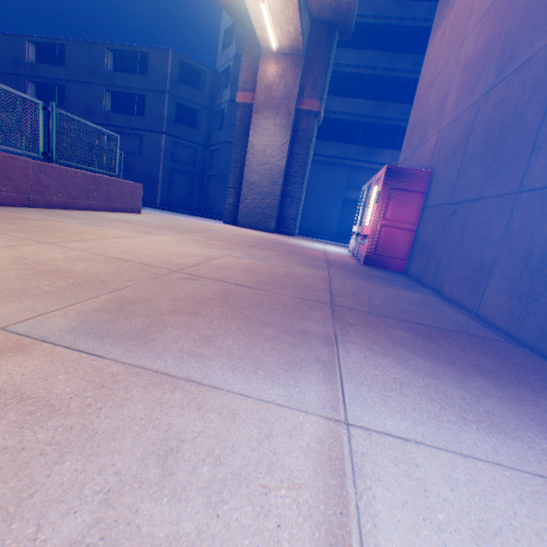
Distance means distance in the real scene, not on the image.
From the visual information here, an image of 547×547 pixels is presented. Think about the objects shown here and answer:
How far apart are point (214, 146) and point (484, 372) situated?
25090 millimetres

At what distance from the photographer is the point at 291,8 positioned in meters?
7.45

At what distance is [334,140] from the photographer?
2059cm

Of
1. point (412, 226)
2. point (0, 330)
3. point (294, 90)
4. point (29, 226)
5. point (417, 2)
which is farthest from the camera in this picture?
point (417, 2)

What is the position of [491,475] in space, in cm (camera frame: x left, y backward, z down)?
(-70, -88, 65)

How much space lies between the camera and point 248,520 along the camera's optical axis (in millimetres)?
630

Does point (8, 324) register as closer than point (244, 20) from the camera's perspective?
Yes

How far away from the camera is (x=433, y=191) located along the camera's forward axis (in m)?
4.91

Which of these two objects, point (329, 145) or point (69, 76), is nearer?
point (329, 145)

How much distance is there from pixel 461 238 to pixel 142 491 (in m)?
4.18

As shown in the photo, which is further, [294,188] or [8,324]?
[294,188]

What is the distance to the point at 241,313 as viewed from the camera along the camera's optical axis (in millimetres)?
1890

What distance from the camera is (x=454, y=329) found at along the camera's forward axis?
2377mm

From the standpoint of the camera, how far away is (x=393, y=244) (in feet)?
18.4

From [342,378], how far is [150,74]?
27659 millimetres

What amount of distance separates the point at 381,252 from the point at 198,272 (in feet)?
13.7

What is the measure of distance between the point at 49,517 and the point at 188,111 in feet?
90.6

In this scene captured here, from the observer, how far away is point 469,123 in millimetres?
4059

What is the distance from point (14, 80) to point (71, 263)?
33.9m

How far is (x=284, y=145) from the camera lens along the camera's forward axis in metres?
9.98

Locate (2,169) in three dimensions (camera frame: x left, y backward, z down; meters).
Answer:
(4.86, -4.90, -1.86)

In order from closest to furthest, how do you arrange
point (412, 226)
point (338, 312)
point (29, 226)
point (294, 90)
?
point (338, 312) → point (29, 226) → point (412, 226) → point (294, 90)

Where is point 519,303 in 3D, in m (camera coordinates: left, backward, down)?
(-2.16, -2.40, 0.27)
